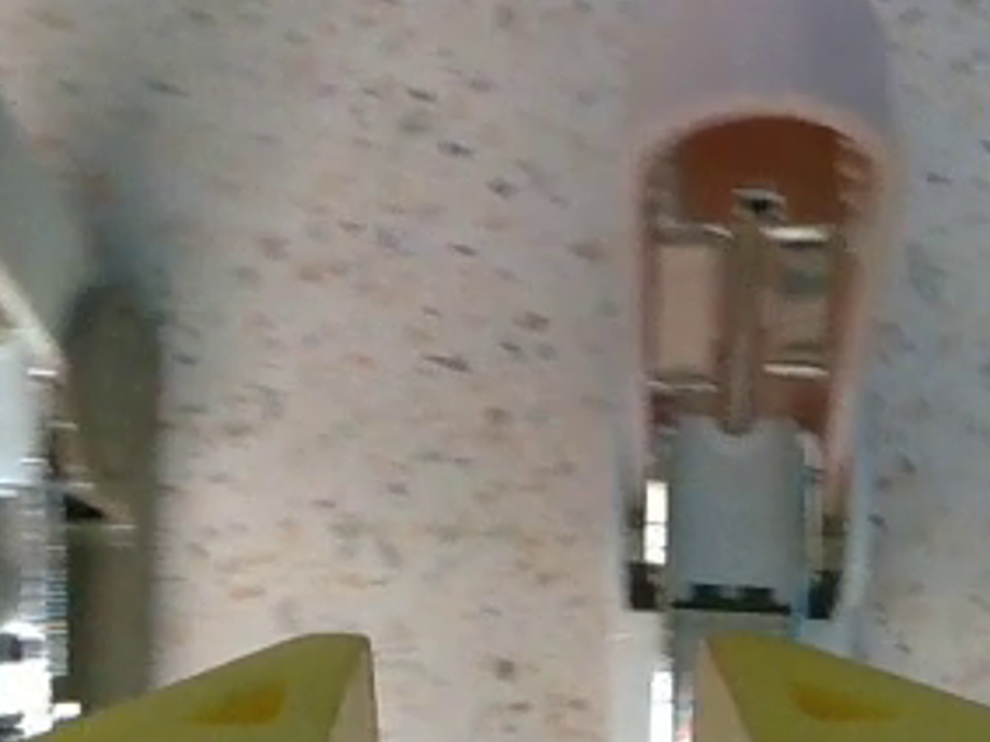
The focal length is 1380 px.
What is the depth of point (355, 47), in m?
0.177
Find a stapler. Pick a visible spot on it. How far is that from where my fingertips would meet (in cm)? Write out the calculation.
Where the fingertips would meet: at (532, 705), depth ~ 9.3 cm
Stapler: at (767, 166), depth ~ 10.6 cm
Ahead = object depth - fingertip depth = 10.6 - 9.3 = 1.3 cm
Right of the fingertips ~ 1.8 cm
Down from the fingertips ~ -3.7 cm
Total distance = sqrt(ahead**2 + right**2 + down**2) = sqrt(1.3**2 + 1.8**2 + (-3.7)**2) = 4.3 cm
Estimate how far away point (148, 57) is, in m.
0.181
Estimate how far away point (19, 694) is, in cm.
15.7
